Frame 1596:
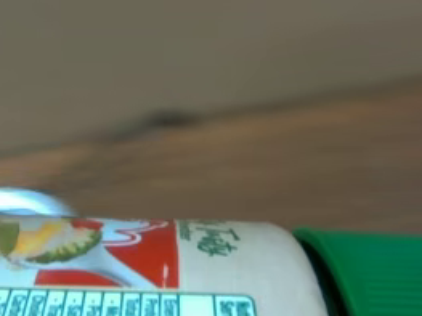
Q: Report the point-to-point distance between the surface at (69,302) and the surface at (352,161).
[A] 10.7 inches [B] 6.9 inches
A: A
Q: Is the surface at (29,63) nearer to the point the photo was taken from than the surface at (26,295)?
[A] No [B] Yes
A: A
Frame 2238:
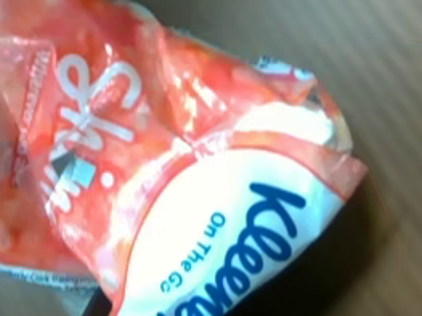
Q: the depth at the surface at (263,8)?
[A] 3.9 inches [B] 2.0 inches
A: A
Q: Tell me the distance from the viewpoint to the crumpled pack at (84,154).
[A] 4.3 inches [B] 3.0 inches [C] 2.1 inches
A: B
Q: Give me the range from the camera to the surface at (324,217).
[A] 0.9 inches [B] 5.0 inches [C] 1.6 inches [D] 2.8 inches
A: D
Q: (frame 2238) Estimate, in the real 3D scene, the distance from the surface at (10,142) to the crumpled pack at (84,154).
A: 0.5 inches
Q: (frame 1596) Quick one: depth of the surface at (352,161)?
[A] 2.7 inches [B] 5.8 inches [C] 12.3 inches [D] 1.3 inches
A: C
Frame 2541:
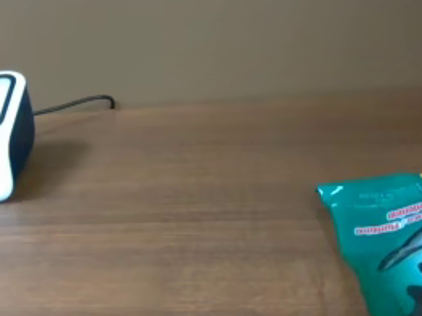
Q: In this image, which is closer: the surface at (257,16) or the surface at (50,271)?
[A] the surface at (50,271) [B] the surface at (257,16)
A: A
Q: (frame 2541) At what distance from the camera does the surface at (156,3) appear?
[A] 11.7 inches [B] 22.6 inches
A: B
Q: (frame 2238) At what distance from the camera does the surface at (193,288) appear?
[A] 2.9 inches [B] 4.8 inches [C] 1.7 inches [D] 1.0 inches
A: A
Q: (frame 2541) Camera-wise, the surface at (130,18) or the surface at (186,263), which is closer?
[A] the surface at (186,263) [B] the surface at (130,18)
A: A
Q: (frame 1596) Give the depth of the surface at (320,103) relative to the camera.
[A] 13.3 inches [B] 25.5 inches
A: A
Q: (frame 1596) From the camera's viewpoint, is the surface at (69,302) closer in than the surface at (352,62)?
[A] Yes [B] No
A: A
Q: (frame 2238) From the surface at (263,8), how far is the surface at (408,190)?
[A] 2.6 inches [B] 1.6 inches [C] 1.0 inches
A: B
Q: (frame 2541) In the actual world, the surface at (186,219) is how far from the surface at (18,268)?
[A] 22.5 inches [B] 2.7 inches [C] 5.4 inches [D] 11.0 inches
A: C
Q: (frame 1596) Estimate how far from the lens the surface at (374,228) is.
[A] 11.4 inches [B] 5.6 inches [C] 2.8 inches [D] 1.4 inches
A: A
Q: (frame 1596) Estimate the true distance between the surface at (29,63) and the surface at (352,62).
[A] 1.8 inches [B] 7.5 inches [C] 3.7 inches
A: B
